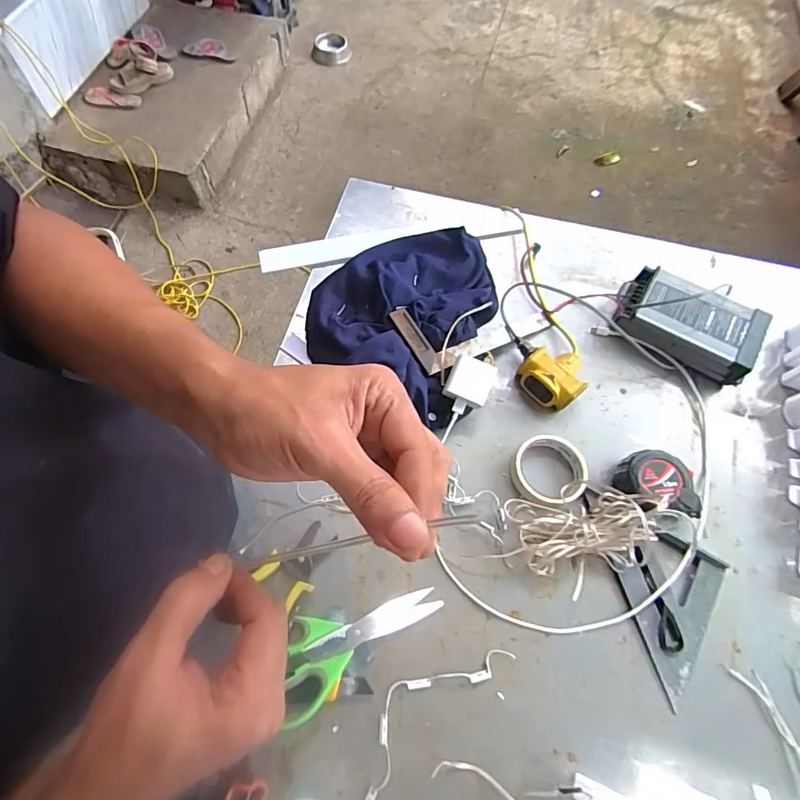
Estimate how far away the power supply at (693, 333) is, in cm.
67.3
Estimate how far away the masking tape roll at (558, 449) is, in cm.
59.9
